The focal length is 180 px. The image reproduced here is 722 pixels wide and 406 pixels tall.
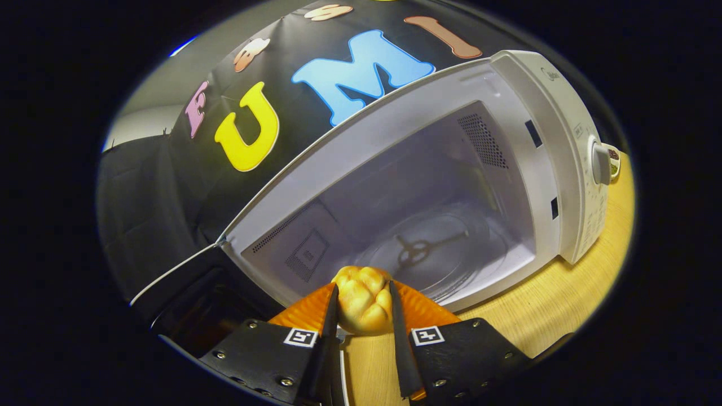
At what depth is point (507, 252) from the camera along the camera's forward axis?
0.518ft

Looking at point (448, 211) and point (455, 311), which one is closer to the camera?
point (455, 311)

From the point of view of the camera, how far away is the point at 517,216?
0.140 metres

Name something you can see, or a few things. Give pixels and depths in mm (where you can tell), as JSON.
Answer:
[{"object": "control panel", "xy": [589, 192]}, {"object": "round glass turntable", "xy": [445, 254]}, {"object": "white microwave", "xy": [428, 186]}, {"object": "light wooden table", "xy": [569, 299]}, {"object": "small bowl", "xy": [613, 158]}, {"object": "square black-and-white marker", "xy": [300, 337], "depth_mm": 57}]

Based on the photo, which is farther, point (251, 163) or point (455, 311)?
point (251, 163)

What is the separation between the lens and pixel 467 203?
295 mm

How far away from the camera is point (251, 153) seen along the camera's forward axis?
0.481 metres

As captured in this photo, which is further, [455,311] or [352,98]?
[352,98]

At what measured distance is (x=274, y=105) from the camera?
16.40 inches

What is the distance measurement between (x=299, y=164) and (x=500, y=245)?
23.1 cm

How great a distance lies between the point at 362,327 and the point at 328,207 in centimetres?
32.8

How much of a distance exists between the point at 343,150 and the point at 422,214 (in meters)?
0.293

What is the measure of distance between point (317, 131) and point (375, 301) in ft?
1.535

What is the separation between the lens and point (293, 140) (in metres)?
0.452

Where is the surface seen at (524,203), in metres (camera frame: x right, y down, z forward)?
(0.138, -0.006, 0.118)

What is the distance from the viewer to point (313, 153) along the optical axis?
10.9cm

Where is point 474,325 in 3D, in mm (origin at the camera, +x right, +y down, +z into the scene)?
(50, 61, 57)

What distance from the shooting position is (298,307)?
0.303 feet
